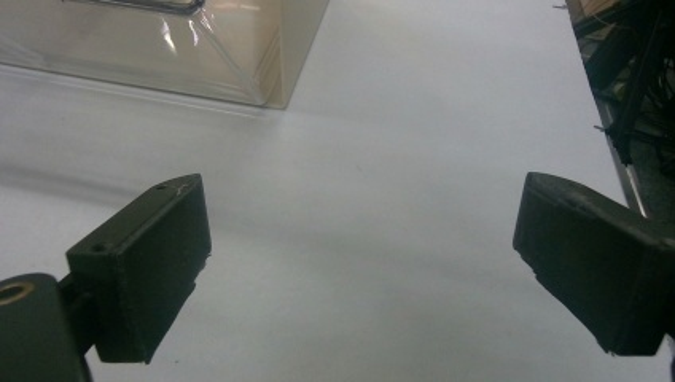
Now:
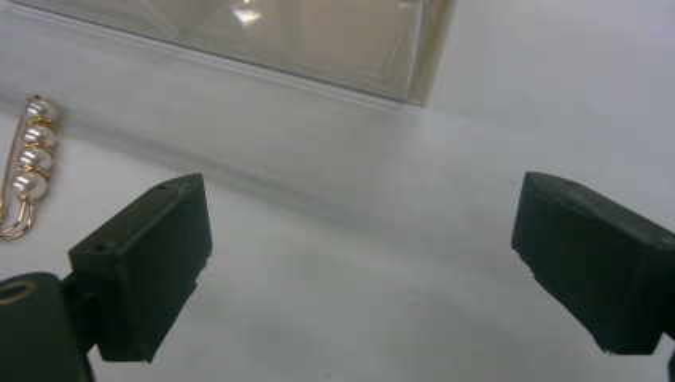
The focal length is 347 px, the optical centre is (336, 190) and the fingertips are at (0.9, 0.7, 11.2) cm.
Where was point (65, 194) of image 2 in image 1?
out of view
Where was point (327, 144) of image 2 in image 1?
[191, 152]
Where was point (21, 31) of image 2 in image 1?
out of view
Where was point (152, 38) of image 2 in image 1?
[19, 67]
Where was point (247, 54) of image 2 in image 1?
[117, 75]
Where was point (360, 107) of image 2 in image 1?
[224, 115]
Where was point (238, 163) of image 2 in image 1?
[103, 178]
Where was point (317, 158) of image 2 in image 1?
[182, 166]
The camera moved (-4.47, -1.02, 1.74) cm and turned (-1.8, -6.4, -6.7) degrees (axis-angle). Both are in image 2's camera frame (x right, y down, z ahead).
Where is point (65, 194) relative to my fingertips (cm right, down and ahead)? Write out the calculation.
Same point in image 1: out of view, so can't triangulate
Depth by eye ≈ 14.4 cm
Right of the camera ≈ -11.4 cm
Down from the camera ≈ 0.2 cm
Offset = (right, down, depth) − fingertips = (-11.4, 0.2, 14.4) − (0.9, 0.7, 11.2) = (-12.3, -0.5, 3.2) cm
Between the fingers? no
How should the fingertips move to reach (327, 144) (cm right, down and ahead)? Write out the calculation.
Same point in image 1: (191, 152)
Lens distortion: small
Corrected for the turn = (191, 152) rotated by (1.8, 6.4, 6.7) degrees = (240, 129)
Parallax in x = 240 − 327 = -87 px
Pixels from centre = 240 − 336 = -96 px
Depth = (focal length × move right − pixels from centre × move ahead) ÷ parallax = (347 × (-4.47) − (-96) × 1.74) ÷ (-87) = (-1551.09 − (-167.04)) ÷ (-87) = -1384.05 ÷ (-87) = 15.9 cm
Right of the camera = (x − centre x) × depth ÷ focal length = (327 − 336) × 15.9 ÷ 347 = -0.4 cm
Down from the camera = (y − centre y) × depth ÷ focal length = (144 − 190) × 15.9 ÷ 347 = -2.1 cm
Offset = (right, down, depth) − fingertips = (-0.4, -2.1, 15.9) − (0.9, 0.7, 11.2) = (-1.3, -2.8, 4.7) cm
Between the fingers? no
